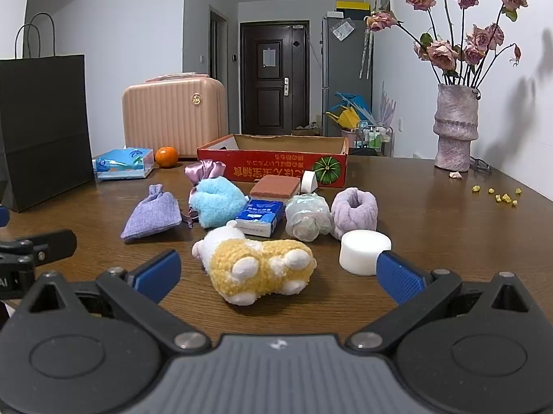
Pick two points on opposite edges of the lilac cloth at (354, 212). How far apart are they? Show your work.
Physical size ~ 6.1 cm
Edges: (331, 214), (377, 212)
Size in the image = sqrt((377 - 331)**2 + (214 - 212)**2) = 46 px
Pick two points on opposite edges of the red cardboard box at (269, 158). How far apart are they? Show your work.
Physical size ~ 32.1 cm
Edges: (197, 155), (346, 162)
Size in the image = sqrt((346 - 197)**2 + (162 - 155)**2) = 149 px
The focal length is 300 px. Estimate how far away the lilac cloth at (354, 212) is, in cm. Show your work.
Distance from the camera = focal length * physical size / size in the image = 300 * 6.1 / 46 = 39.8 cm
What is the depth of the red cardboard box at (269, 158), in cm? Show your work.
Distance from the camera = focal length * physical size / size in the image = 300 * 32.1 / 149 = 64.6 cm
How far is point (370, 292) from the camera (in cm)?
28.9
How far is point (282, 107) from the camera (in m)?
5.033
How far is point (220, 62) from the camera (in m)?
4.137
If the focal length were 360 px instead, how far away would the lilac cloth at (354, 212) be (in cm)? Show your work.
Distance from the camera = focal length * physical size / size in the image = 360 * 6.1 / 46 = 47.7 cm
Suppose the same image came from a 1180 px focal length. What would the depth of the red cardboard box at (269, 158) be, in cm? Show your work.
Distance from the camera = focal length * physical size / size in the image = 1180 * 32.1 / 149 = 254.2 cm
